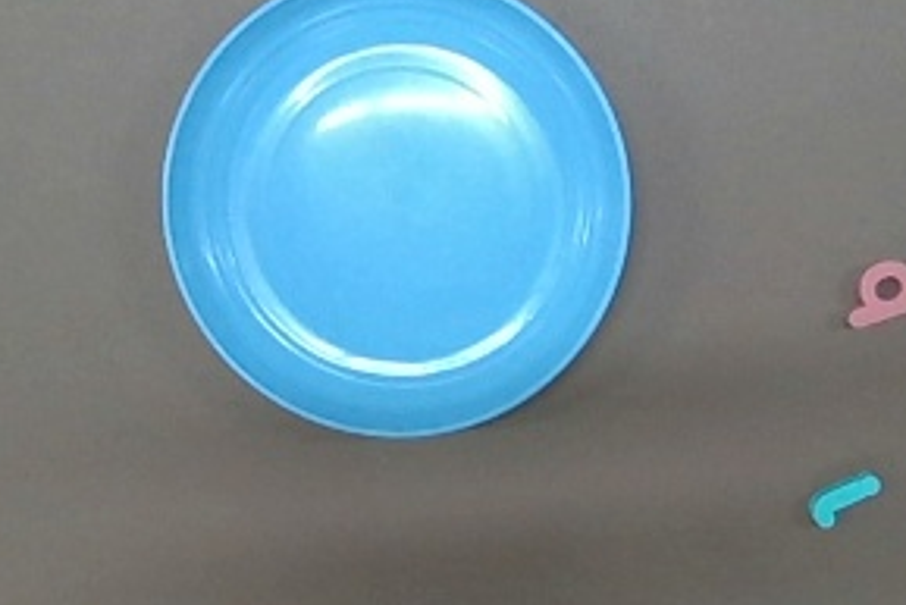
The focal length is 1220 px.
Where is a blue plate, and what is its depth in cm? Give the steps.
Location: (396, 199)
Edge pixels: (161, 203), (634, 203)
Size in the image = 634 - 161 = 473 px
True size ≈ 20.0 cm
Distance = focal length × true size / size in the image = 1220 × 20.0 / 473 = 51.6 cm
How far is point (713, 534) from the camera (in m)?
0.552
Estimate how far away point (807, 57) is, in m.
0.520
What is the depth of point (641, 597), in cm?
55.7
